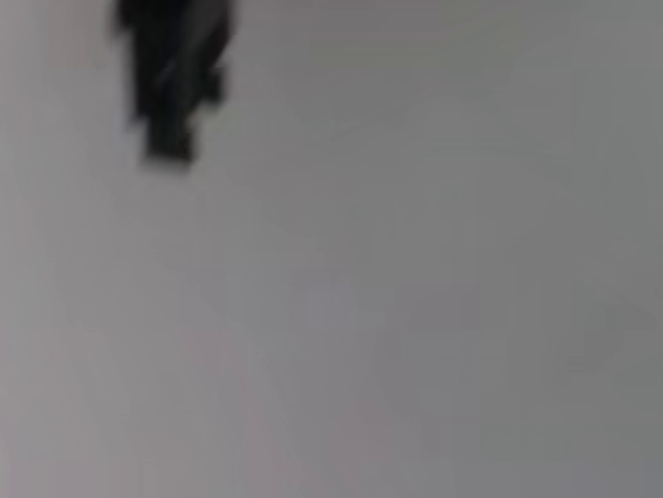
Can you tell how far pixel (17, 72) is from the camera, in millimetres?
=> about 576 mm
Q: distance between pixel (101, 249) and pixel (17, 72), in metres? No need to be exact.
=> about 0.10 m
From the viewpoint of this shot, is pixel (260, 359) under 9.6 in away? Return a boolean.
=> false
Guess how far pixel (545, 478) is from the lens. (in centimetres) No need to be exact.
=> about 47 cm
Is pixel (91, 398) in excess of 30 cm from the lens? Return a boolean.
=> true
